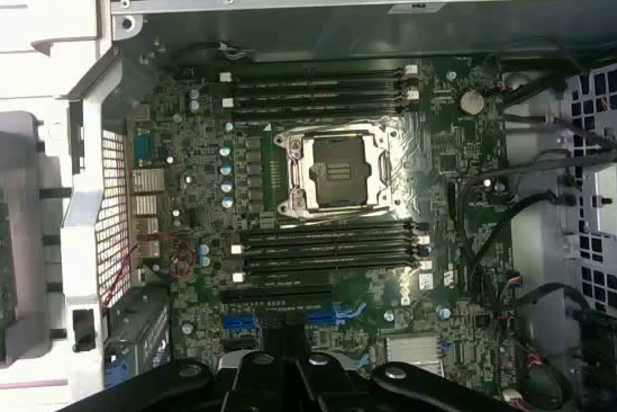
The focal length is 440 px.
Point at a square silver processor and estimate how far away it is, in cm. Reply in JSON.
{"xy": [338, 163], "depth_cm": 35.9}
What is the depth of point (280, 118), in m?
0.360
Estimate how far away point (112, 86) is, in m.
0.225
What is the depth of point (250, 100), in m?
0.358
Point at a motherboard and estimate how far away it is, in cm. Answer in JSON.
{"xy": [296, 185], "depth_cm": 35.6}
